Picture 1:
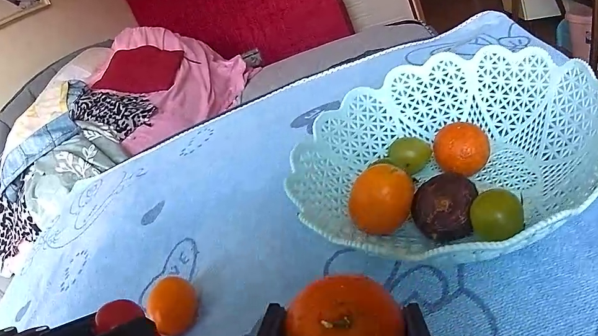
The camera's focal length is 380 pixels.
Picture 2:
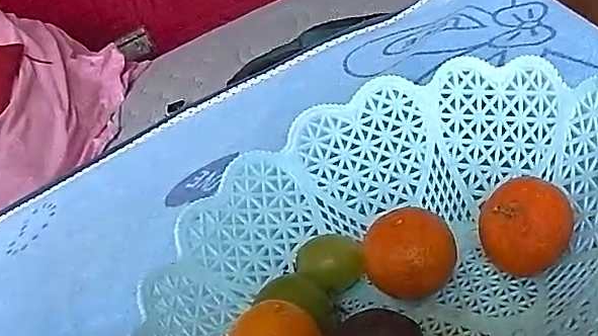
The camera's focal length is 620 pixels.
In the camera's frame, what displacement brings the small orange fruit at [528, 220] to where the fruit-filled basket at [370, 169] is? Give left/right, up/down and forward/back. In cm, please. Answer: left by 5.8 / up by 2.6 / forward by 8.9
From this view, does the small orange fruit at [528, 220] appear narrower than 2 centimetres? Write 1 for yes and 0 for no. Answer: 0
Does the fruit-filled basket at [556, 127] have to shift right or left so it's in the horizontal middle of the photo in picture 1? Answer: left
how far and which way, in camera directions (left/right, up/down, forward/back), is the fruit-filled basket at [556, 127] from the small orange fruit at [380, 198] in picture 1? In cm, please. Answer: right by 12.9 / up by 5.2 / forward by 1.7
